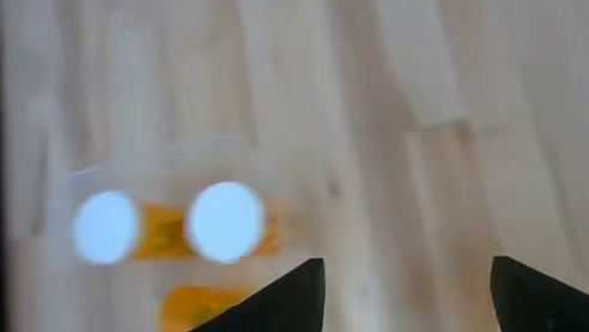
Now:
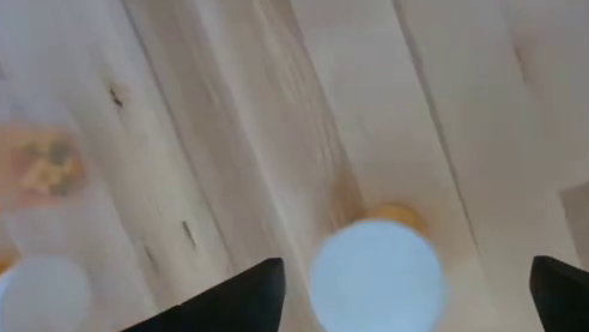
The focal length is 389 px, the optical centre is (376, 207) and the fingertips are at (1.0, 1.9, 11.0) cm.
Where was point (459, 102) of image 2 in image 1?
out of view
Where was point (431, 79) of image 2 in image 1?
[570, 206]
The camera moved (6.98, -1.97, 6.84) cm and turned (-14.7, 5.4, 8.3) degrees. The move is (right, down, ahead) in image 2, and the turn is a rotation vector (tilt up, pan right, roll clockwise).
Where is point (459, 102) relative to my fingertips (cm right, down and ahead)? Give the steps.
In image 1: out of view, so can't triangulate
Estimated depth: about 17.9 cm
Right of the camera = (x - centre x) * depth / focal length = (459 - 376) * 17.9 / 389 = 3.8 cm
Down from the camera = (y - centre y) * depth / focal length = (102 - 207) * 17.9 / 389 = -4.8 cm
From the fingertips = (right, down, depth) - fingertips = (3.8, -4.8, 17.9) - (1.0, 1.9, 11.0) = (2.8, -6.7, 6.9) cm
Would closing now pinch that exact spot? no
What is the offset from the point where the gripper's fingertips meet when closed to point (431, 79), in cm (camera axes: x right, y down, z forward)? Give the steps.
In image 1: (570, 206)
Lens distortion: small
With the camera's turn undone = (570, 206) rotated by (14.7, -5.4, -8.3) degrees = (524, 80)
Parallax in x = 524 - 431 = 93 px
Pixels from centre = 524 - 376 = 148 px
Depth = (focal length * move right - pixels from centre * move ahead) / parallax = (389 * 6.98 - 148 * 6.84) / 93 = (2715.22 - 1012.32) / 93 = 1702.9 / 93 = 18.3 cm
Right of the camera = (x - centre x) * depth / focal length = (431 - 376) * 18.3 / 389 = 2.6 cm
Down from the camera = (y - centre y) * depth / focal length = (79 - 207) * 18.3 / 389 = -6.0 cm
From the fingertips = (right, down, depth) - fingertips = (2.6, -6.0, 18.3) - (1.0, 1.9, 11.0) = (1.6, -7.9, 7.3) cm
Would closing now pinch that exact spot? no
